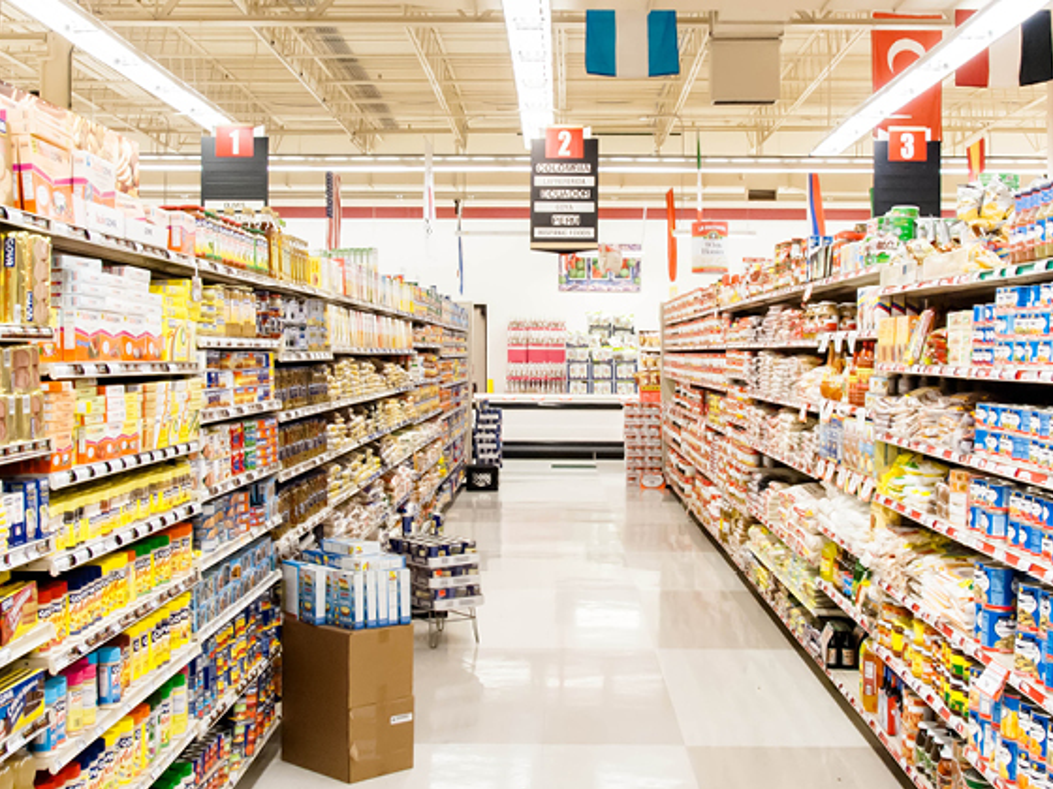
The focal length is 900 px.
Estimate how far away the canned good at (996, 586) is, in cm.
333.8
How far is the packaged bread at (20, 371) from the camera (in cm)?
236.9
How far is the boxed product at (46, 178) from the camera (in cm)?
253.5
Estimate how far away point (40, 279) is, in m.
2.447
